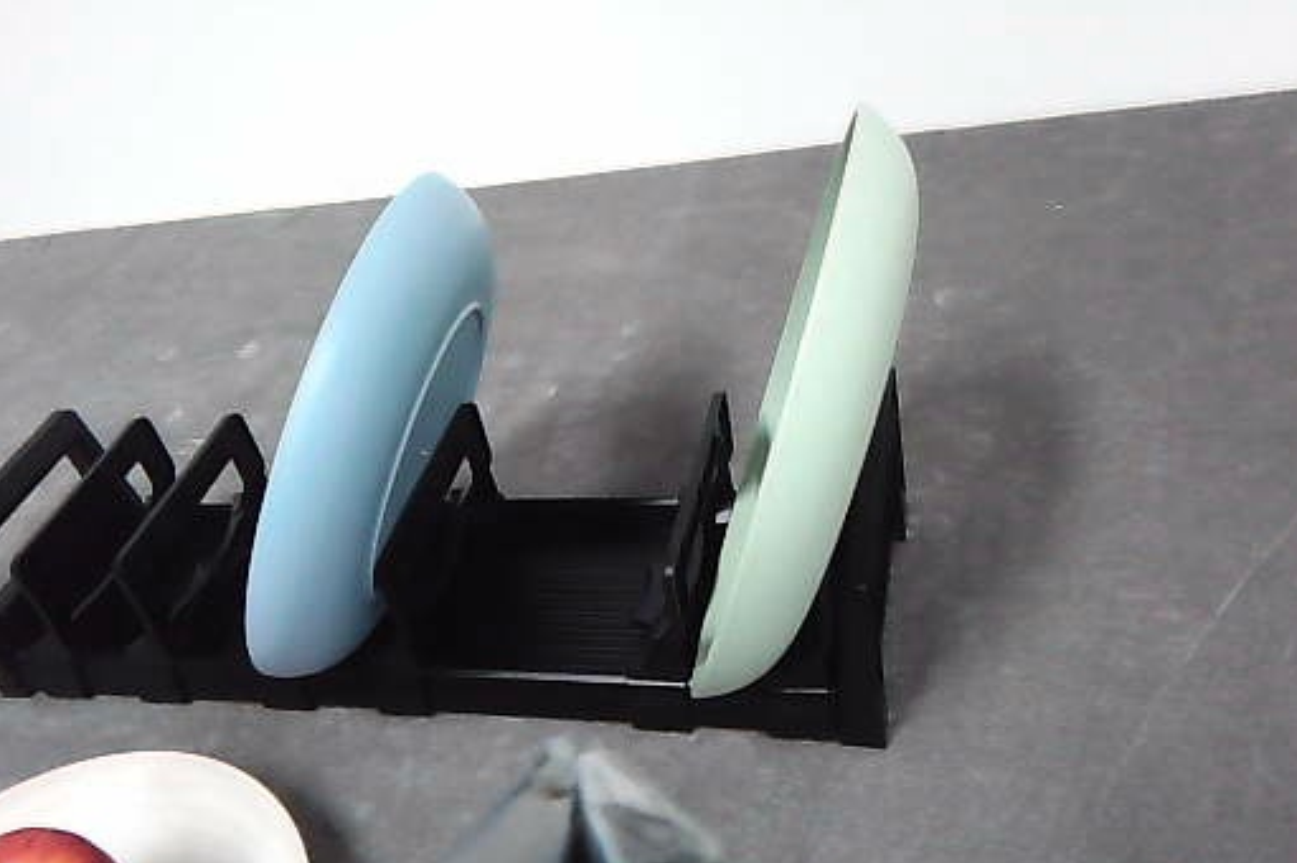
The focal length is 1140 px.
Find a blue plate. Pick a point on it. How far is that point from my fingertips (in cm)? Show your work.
Where the fingertips would meet: pixel (577, 781), depth: about 13.4 cm
Blue plate: pixel (397, 354), depth: about 35.7 cm
Ahead = object depth - fingertip depth = 35.7 - 13.4 = 22.3 cm
Right of the fingertips: about -5.7 cm
Down from the fingertips: about -9.1 cm
Distance = sqrt(ahead^2 + right^2 + down^2) = sqrt(22.3^2 + (-5.7)^2 + (-9.1)^2) = 24.8 cm
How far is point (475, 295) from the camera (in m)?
0.421
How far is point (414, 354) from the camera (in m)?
0.366
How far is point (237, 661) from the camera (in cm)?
48.4
